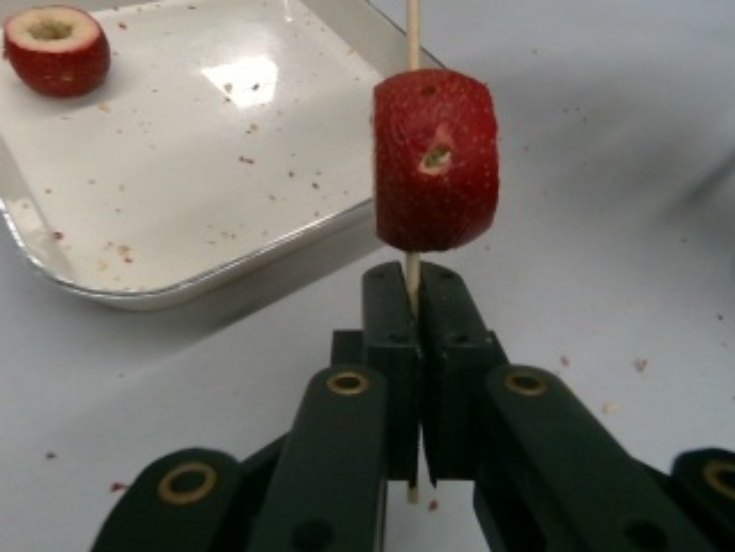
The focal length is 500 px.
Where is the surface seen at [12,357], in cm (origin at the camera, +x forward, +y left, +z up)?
(11.6, 8.4, -1.9)

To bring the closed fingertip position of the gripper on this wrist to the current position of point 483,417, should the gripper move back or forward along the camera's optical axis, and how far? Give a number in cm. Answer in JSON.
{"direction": "back", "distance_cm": 4.6}

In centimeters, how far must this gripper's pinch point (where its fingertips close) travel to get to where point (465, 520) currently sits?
5.2

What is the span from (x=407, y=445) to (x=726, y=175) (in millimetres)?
217

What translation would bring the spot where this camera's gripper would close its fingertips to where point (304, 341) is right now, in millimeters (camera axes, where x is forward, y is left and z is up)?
(19, 24, -10)

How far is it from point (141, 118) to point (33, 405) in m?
0.10

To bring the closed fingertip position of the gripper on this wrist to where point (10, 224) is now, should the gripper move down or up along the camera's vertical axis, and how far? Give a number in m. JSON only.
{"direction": "up", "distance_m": 0.020}

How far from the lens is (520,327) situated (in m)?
0.15

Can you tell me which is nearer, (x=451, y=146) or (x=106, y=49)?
(x=451, y=146)

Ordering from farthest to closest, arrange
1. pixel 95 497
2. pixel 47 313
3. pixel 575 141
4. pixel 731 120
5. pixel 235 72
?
pixel 731 120
pixel 575 141
pixel 235 72
pixel 47 313
pixel 95 497

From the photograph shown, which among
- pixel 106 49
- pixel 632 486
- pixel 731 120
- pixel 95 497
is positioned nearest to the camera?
pixel 632 486

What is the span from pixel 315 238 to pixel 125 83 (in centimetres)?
9.5

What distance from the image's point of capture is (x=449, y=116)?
6.7 centimetres

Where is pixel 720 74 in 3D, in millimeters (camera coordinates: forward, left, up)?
(271, -190, 109)

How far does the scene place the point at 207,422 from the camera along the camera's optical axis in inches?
4.59

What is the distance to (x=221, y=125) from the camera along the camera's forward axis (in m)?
0.17

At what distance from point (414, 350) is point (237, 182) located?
10.2cm

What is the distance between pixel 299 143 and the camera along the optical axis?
0.17 metres

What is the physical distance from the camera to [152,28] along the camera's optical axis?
192mm

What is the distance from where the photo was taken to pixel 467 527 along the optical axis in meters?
0.12

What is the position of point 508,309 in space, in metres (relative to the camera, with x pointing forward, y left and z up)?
(0.153, -0.043, -0.010)

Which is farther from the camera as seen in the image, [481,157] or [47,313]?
[47,313]

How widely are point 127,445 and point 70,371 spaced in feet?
0.08

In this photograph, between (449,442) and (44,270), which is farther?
(44,270)

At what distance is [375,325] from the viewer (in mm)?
81

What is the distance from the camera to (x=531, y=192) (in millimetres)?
186

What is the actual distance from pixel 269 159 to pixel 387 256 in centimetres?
5.1
